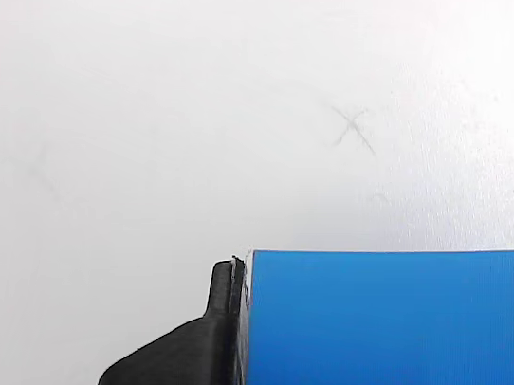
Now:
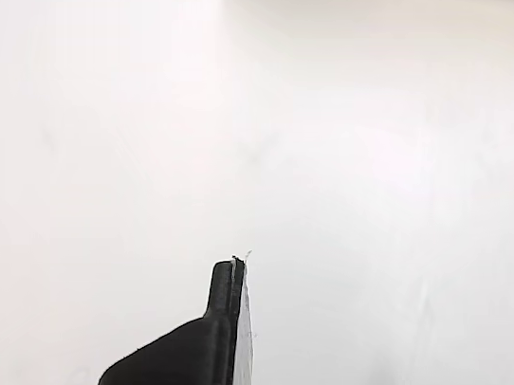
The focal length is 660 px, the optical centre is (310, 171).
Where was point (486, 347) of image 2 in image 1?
out of view
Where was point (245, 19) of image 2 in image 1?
out of view
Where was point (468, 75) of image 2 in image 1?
out of view
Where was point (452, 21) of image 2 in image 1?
out of view
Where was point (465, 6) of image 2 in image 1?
out of view
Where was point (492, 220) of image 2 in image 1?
out of view
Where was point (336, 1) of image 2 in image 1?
out of view
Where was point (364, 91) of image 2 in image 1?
out of view
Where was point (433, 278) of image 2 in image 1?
out of view
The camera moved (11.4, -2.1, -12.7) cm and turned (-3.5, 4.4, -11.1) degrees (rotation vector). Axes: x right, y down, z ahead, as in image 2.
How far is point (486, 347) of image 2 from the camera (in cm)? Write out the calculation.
Match in image 1: out of view, so can't triangulate
Estimated depth ≈ 26.4 cm
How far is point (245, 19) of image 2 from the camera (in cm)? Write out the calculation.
Match in image 1: out of view, so can't triangulate
Estimated depth ≈ 30.6 cm
